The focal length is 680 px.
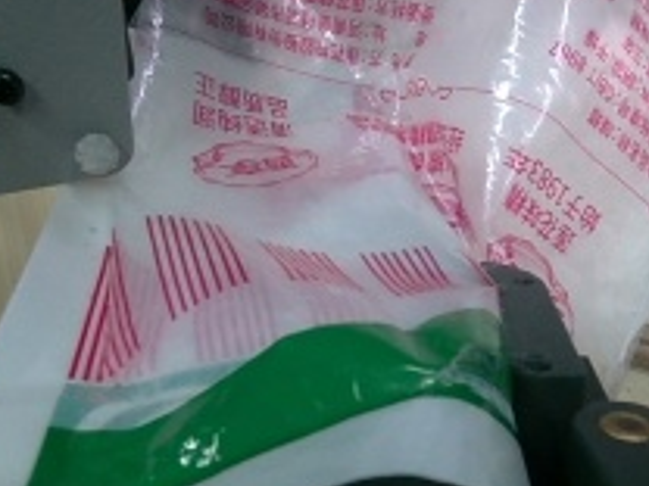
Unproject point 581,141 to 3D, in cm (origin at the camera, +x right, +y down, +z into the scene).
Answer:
(6.5, -2.6, 16.6)

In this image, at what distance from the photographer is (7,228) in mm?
362

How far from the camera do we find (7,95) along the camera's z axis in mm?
94

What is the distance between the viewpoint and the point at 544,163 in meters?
0.168

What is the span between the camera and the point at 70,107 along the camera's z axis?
9.8 centimetres

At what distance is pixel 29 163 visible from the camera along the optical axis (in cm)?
10.0

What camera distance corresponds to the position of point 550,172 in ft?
0.551

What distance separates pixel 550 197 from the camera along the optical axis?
16.8 centimetres

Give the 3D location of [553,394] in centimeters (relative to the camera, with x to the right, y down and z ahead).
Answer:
(2.7, 1.8, 7.7)

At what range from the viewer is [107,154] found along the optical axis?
0.103 meters

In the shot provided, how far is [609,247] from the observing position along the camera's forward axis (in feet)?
0.550

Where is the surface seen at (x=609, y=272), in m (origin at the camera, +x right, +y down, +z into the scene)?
(0.074, 0.008, 0.168)
